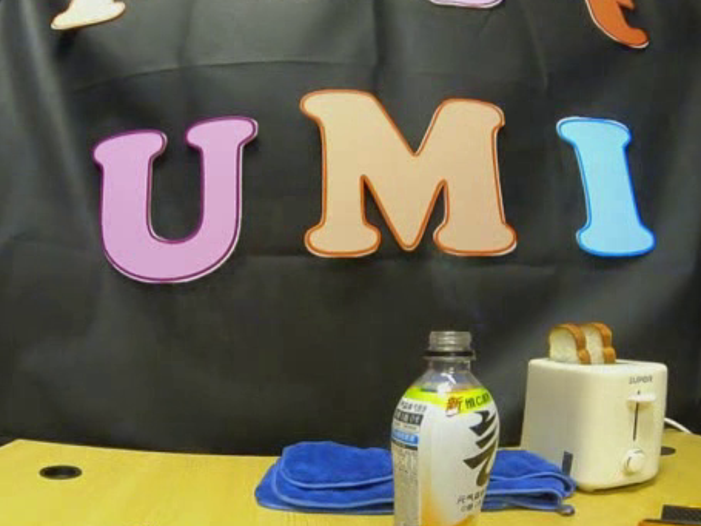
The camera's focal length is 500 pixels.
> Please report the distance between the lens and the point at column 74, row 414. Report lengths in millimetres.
666 millimetres.
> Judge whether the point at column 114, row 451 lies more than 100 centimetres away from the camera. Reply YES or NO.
NO.
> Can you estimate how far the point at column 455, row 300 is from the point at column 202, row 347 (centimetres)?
41.9 centimetres.
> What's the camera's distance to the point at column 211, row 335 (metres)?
0.731 metres.
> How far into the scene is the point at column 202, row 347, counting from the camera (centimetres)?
72.5 centimetres.
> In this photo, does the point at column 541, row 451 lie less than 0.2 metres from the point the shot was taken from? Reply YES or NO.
NO.
